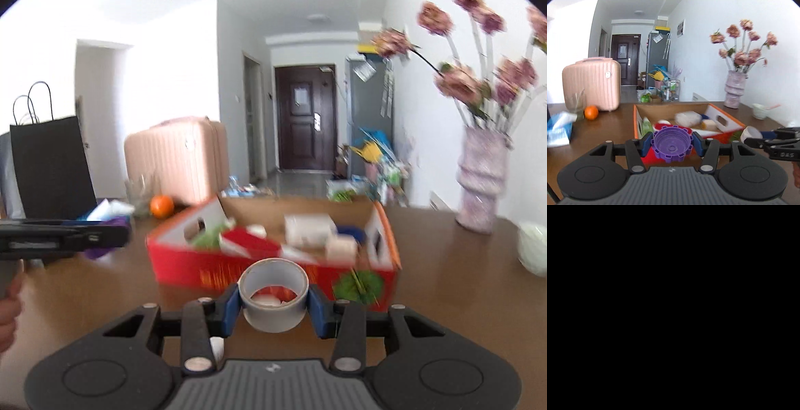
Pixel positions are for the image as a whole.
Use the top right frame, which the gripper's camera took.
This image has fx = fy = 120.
Input: Based on this photo, what's the distance between the white bowl near <759, 111> and the brown table near <613, 126>?
Output: Roughly 72.7 cm.
Input: For this image, is the spot at <732, 125> less than 19 cm away from the camera?
Output: No.
Input: Taking depth into account, what's the distance between the tape roll near <751, 133> and the purple notched plastic lid near <671, 144>?
Output: Roughly 17.2 cm.
Input: Is the pink suitcase near <592, 83> at less than 30 cm from the camera?
Output: No.
Input: How far from the camera would you say the brown table near <613, 126> is?
Output: Roughly 39.1 cm.
Input: Who's farther from the camera here, the white bowl near <759, 111> or the purple notched plastic lid near <671, 144>?
Output: The white bowl.
Input: The spot at <733, 83> further away than the tape roll near <751, 133>?
Output: Yes.
Input: Quick one: the spot at <640, 163> or the spot at <686, 75>, which is farther out from the camera?
Output: The spot at <686, 75>.
